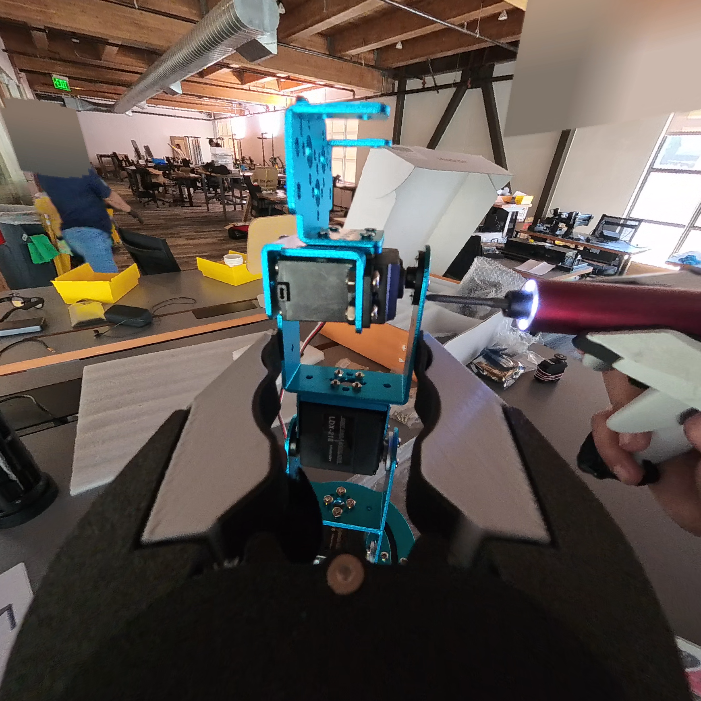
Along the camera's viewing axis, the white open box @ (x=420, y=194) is 63.3 centimeters out.
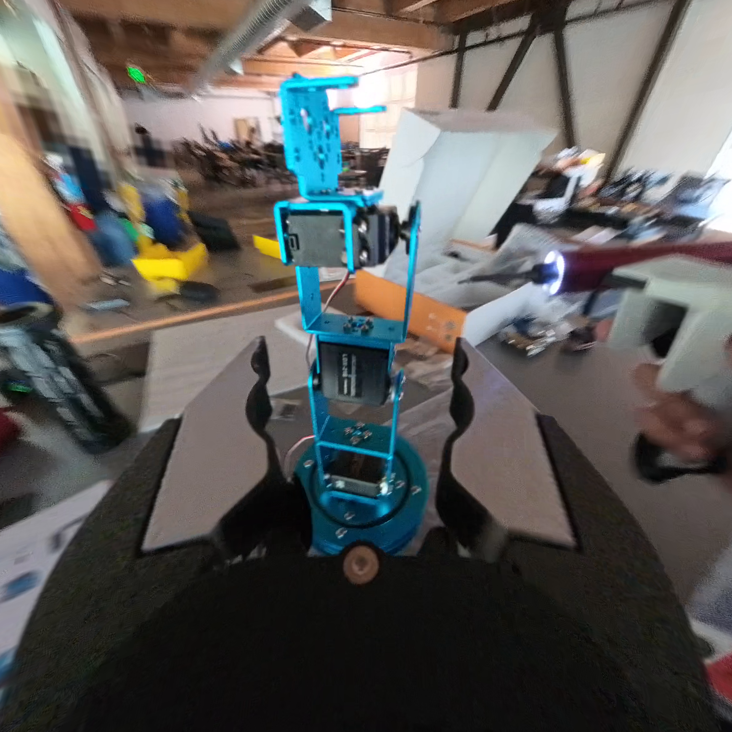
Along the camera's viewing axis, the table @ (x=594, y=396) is 46.7 centimeters out.
